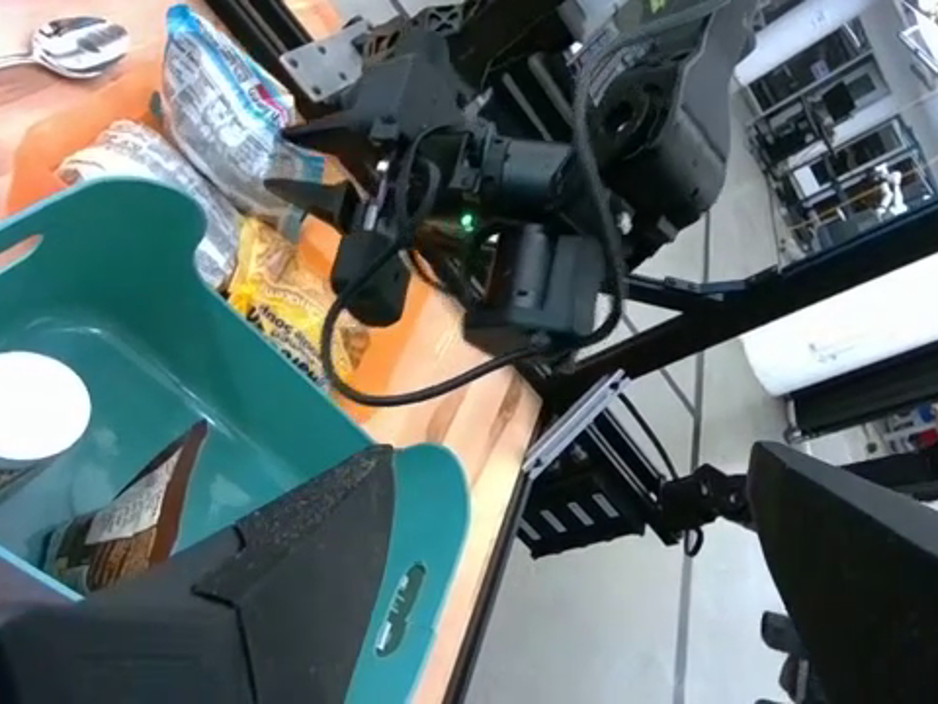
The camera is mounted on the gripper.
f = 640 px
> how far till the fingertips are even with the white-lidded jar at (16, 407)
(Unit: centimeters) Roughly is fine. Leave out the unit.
12
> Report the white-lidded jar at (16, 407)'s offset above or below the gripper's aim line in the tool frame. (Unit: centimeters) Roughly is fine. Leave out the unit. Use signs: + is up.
-4
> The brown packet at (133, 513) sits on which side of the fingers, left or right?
left
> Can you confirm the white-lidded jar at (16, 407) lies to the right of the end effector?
no
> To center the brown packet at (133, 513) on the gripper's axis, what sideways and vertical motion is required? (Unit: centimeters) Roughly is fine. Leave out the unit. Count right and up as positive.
-18, -10
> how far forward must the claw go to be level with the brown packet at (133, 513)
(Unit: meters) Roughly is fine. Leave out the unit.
0.14
